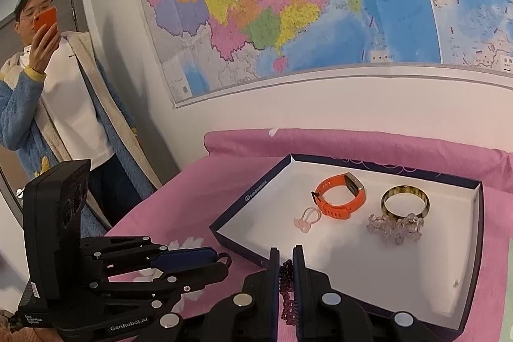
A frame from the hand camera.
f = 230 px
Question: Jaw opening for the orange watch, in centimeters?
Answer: 6.2

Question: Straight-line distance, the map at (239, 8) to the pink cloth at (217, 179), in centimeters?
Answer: 35.2

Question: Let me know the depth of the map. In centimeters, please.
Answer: 33.9

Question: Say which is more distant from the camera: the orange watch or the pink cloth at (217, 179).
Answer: pink cloth

